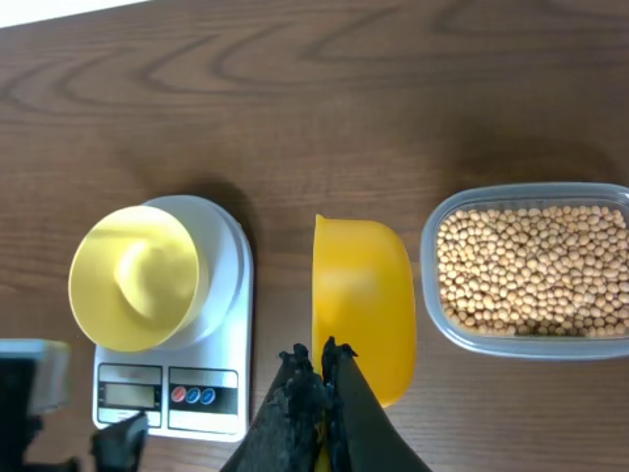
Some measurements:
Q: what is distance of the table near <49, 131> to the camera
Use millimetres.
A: 496 mm.
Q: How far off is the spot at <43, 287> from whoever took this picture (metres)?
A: 0.453 m.
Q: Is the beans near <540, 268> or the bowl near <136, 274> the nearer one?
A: The beans.
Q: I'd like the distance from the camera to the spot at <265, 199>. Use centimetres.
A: 42.4 cm.
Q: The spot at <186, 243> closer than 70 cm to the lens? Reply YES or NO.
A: YES.
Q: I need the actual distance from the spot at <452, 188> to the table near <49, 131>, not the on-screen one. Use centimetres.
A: 46.3 cm.
